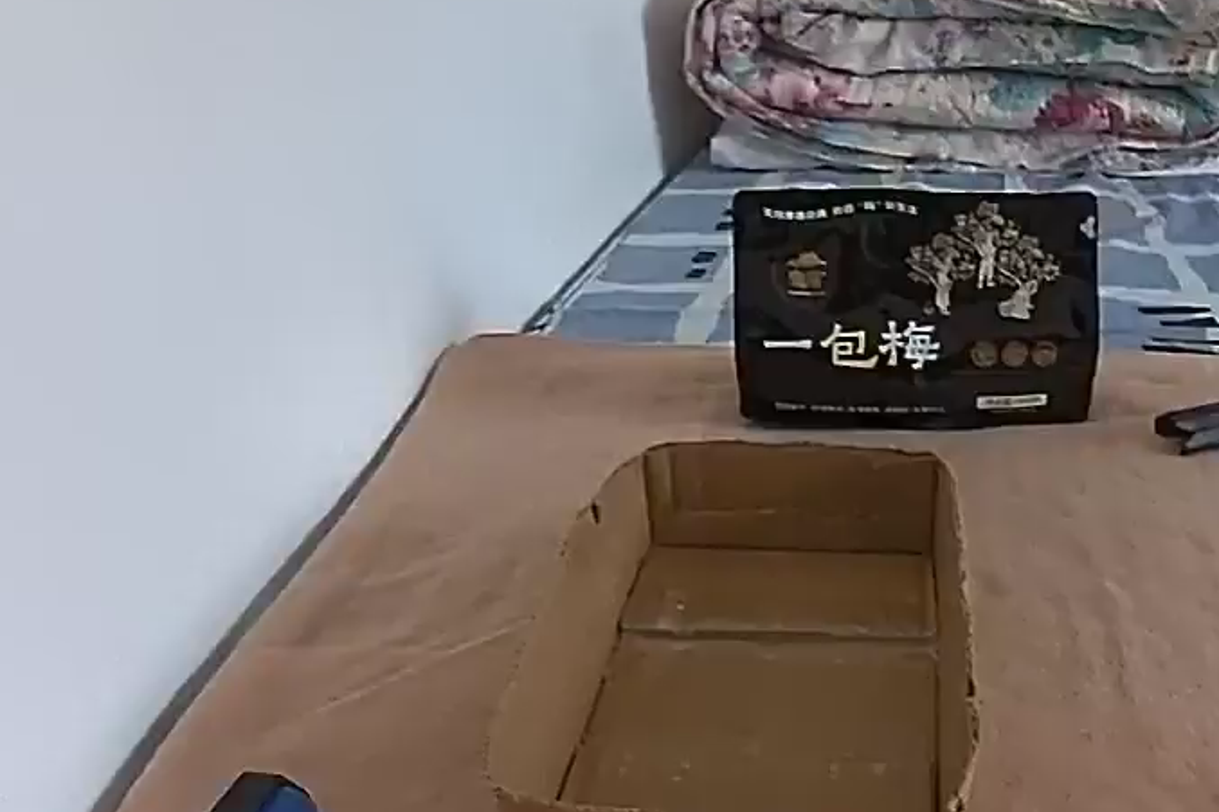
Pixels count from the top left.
With the gripper fingers opening to 33 cm, is the black snack bag at (899, 301) narrow enough to fit between them?
A: No
B: Yes
Answer: B
Picture-wise, does getting the shallow brown cardboard box at (739, 708) to the black snack bag at (899, 301) require moving it down or up?
A: down
B: up
Answer: B
